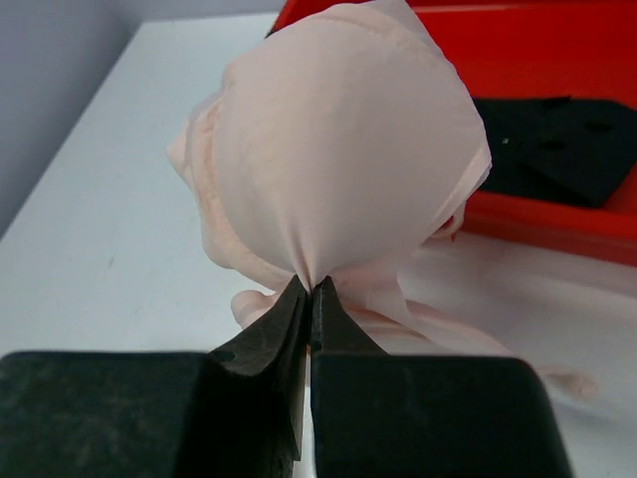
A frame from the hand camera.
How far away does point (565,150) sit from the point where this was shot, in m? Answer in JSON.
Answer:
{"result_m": 0.284}
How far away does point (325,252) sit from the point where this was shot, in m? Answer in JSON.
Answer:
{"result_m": 0.132}
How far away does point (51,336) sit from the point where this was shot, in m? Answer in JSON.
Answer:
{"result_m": 0.421}
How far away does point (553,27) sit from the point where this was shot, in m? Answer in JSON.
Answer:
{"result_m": 0.368}
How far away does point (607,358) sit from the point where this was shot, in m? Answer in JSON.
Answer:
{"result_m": 0.251}
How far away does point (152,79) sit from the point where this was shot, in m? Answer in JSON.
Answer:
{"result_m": 0.566}
